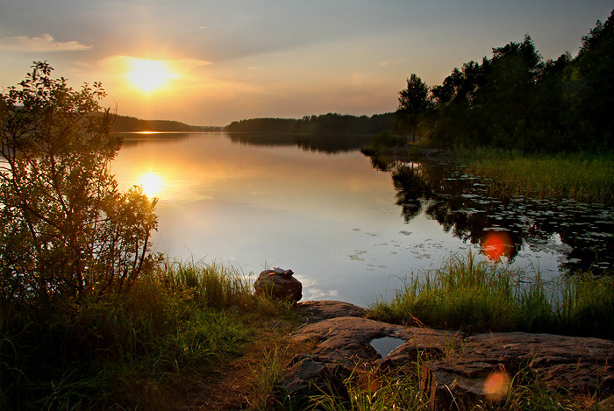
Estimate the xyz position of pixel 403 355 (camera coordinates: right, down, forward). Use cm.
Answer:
(107, 166, 441)

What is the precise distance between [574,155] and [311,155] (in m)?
29.3

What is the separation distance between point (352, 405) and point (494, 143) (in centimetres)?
4401

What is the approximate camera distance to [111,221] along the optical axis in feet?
14.8

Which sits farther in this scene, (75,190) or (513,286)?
(513,286)

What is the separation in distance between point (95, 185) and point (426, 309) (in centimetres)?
494

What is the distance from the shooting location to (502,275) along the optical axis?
8164 millimetres

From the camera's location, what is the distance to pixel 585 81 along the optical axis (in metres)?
31.2

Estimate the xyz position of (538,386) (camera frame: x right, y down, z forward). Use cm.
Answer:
(197, 154, 340)

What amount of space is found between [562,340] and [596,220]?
1039 cm

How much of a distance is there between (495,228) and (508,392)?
10.6m

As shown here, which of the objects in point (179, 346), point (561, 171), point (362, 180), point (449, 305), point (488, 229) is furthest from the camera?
point (362, 180)

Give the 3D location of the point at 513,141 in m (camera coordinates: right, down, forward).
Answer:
(20.99, -6.51, 40.53)

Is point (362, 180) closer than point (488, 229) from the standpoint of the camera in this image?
No

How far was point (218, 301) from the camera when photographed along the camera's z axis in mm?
6258

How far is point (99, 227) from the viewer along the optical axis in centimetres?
459

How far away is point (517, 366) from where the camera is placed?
12.8 feet

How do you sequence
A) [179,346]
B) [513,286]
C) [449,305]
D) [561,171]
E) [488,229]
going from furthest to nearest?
[561,171], [488,229], [513,286], [449,305], [179,346]

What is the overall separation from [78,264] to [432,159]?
4270 cm

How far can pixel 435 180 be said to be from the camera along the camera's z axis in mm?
25984

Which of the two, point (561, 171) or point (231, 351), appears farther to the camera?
point (561, 171)

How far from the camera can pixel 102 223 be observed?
470cm

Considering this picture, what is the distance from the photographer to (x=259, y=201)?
1878cm
